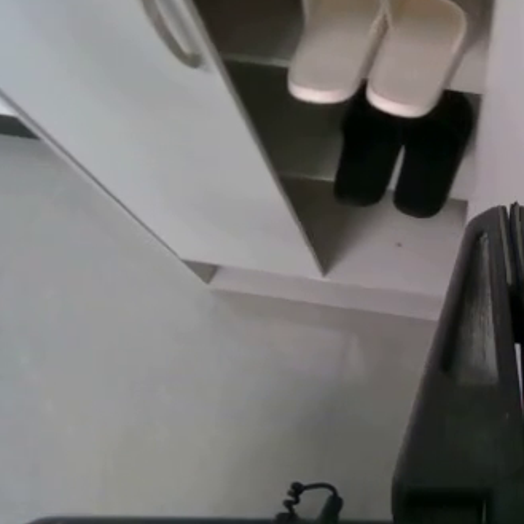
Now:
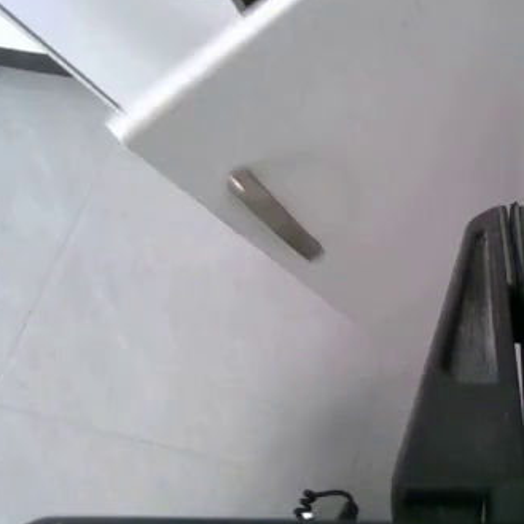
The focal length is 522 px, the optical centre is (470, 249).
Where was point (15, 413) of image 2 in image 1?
out of view
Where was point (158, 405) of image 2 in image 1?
[94, 464]
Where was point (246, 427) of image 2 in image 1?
[192, 481]
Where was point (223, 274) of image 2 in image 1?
[169, 325]
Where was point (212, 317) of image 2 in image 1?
[157, 368]
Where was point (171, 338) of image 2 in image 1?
[111, 392]
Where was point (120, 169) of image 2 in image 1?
[56, 221]
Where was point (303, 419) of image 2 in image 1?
[254, 468]
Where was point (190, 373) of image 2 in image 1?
[131, 428]
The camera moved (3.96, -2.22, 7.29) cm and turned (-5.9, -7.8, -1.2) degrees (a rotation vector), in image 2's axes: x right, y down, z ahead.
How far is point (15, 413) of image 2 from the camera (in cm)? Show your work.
Match in image 1: out of view, so can't triangulate
Depth ≈ 101.9 cm
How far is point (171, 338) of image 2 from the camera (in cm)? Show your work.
Match in image 1: (111, 392)
Lens distortion: small
Corrected for the turn = (111, 392) rotated by (5.9, 7.8, 1.2) degrees = (211, 321)
Shift in x = 211 - 171 = 40 px
Pixels from centre = 211 - 470 = -259 px
Depth = (focal length * move right - pixels from centre * move ahead) / shift = (522 * 3.96 - (-259) * 7.29) / 40 = (2067.12 - (-1888.11)) / 40 = 3955.23 / 40 = 98.9 cm
